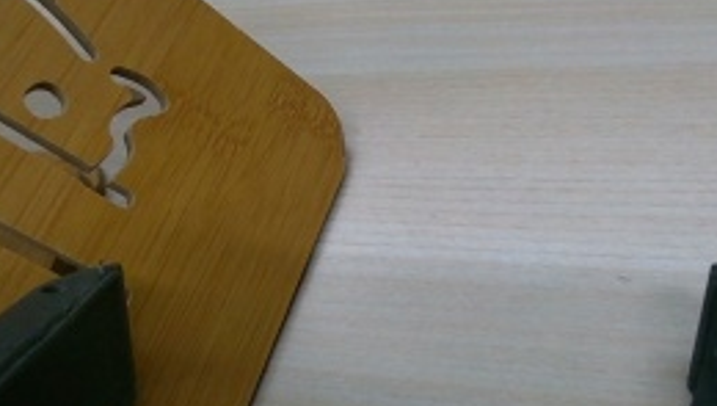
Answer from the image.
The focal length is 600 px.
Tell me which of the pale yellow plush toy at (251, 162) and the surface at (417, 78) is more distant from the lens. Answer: not in the image
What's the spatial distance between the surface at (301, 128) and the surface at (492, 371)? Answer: 5.7cm
